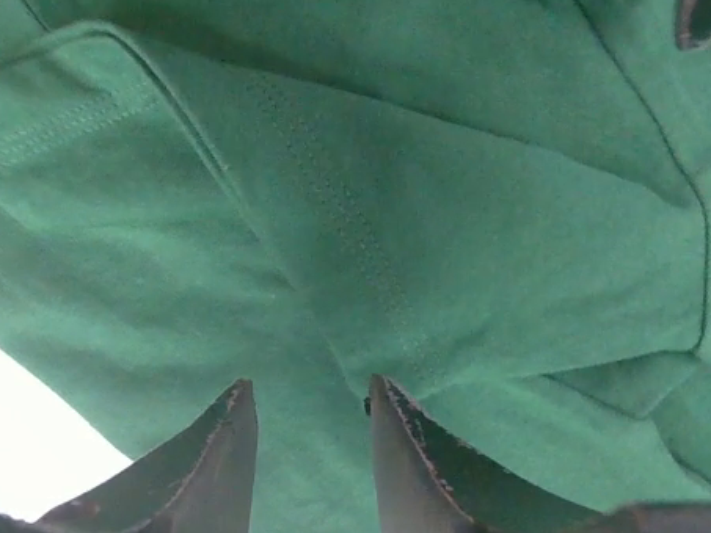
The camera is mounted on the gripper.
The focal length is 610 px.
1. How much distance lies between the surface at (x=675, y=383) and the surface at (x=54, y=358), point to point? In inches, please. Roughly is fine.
approximately 7 in
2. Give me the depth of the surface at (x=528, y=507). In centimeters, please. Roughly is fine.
approximately 7 cm
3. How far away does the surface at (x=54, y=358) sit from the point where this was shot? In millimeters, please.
approximately 179 mm
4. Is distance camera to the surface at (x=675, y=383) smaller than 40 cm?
yes
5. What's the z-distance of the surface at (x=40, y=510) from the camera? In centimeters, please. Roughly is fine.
approximately 18 cm
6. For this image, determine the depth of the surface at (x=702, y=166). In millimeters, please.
approximately 172 mm
